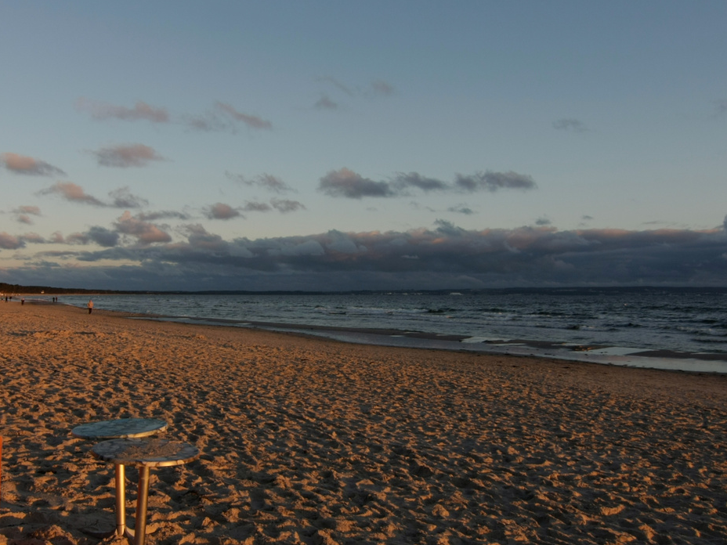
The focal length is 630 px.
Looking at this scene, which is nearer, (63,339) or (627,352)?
(63,339)

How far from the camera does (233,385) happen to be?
10.7m

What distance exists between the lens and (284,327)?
33151 millimetres

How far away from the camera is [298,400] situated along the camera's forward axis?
31.6ft

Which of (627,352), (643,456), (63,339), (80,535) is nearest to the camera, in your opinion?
(80,535)

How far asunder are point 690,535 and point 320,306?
66.5 meters

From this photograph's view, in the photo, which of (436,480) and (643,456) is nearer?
(436,480)

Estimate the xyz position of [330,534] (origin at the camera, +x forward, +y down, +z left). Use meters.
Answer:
(4.42, 1.80, 0.24)

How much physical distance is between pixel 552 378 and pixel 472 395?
410cm

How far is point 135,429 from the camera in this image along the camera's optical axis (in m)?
3.56

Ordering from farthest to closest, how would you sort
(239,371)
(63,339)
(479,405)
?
(63,339), (239,371), (479,405)

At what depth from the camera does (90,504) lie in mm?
4536

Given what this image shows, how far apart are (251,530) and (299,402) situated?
198 inches

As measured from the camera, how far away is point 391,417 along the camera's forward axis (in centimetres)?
870

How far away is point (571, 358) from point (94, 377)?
15171mm

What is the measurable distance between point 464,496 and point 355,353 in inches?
518

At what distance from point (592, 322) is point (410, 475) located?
1528 inches

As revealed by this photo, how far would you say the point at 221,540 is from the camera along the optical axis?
164 inches

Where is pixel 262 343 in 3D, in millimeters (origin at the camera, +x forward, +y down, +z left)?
(21412, 2438, 3517)

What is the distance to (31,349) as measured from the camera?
14.4m

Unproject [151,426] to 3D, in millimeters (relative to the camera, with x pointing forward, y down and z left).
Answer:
(3614, 909, 1255)

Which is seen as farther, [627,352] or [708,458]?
[627,352]

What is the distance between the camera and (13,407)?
25.1 feet
